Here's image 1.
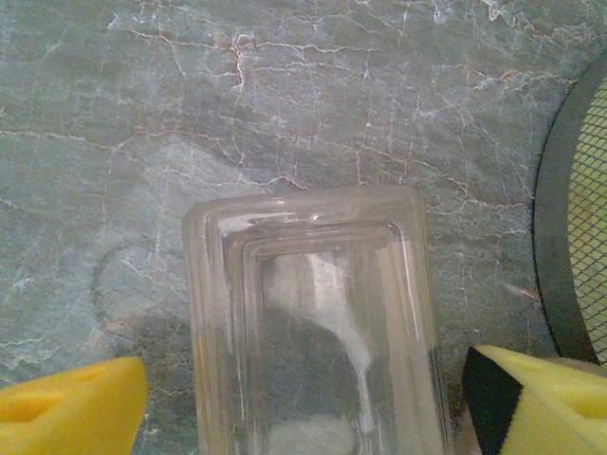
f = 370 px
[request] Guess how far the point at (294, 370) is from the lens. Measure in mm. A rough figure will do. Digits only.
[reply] 129
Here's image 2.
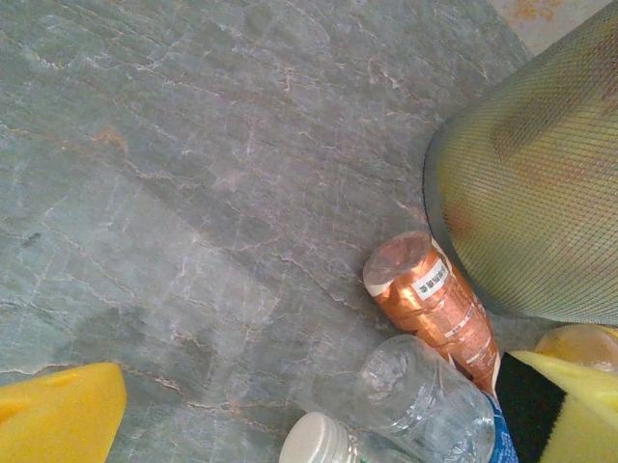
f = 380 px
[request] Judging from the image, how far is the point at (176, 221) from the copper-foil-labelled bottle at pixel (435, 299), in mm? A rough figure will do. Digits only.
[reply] 169
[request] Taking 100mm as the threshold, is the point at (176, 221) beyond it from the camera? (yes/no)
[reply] yes
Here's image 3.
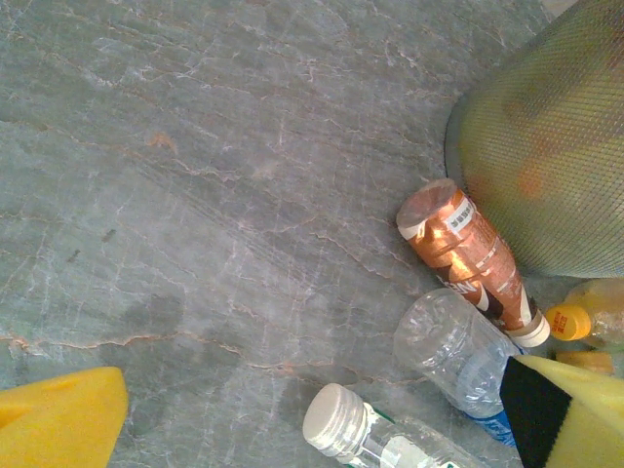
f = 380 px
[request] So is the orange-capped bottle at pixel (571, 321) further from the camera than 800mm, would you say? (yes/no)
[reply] no
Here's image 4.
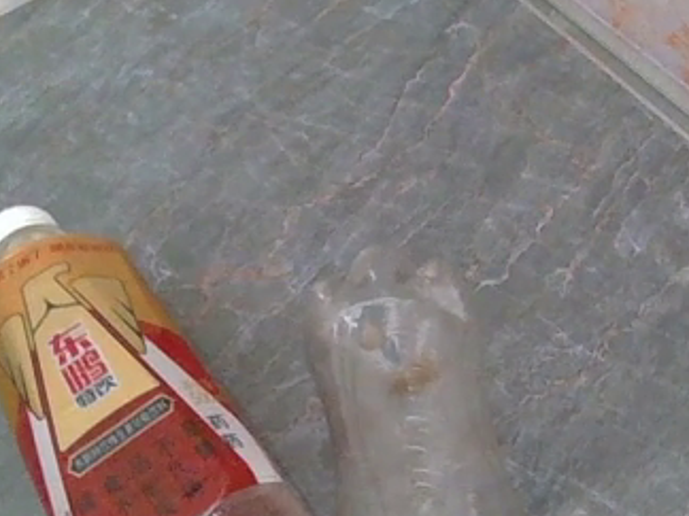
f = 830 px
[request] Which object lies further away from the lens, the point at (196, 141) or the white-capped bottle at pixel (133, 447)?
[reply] point at (196, 141)
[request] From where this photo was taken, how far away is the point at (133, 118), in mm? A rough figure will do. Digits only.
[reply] 444
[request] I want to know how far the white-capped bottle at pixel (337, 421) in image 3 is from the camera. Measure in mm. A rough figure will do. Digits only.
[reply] 229
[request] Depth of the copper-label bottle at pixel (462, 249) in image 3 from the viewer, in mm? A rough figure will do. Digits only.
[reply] 266
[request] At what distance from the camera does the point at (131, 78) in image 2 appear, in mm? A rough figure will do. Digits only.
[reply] 244
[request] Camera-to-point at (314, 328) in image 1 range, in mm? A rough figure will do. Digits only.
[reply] 131
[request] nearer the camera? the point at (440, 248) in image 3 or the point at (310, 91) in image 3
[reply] point at (440, 248) in image 3
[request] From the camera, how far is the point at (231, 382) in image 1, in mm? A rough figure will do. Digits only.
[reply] 125
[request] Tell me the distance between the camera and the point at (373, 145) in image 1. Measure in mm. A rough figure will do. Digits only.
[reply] 141
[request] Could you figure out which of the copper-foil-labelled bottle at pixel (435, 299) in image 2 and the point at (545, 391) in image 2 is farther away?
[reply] copper-foil-labelled bottle at pixel (435, 299) in image 2
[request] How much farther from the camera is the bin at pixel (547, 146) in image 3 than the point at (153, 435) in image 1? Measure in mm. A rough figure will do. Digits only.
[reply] 160
